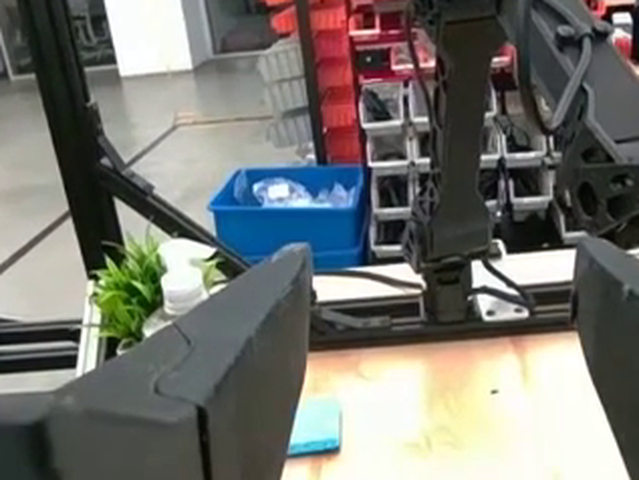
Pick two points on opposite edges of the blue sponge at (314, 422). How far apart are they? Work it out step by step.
Actual span ≈ 4.8 cm
Edges: (314, 400), (314, 452)
Span in the image = 452 - 400 = 52 px
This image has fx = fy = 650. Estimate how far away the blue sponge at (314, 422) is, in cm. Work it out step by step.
Distance = focal length × actual span / span in the image = 650 × 4.8 / 52 = 60.0 cm
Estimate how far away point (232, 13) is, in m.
5.55
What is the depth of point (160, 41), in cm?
555.6
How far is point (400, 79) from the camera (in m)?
2.42
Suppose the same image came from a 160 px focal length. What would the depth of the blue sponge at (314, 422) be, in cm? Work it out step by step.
Distance = focal length × actual span / span in the image = 160 × 4.8 / 52 = 14.8 cm
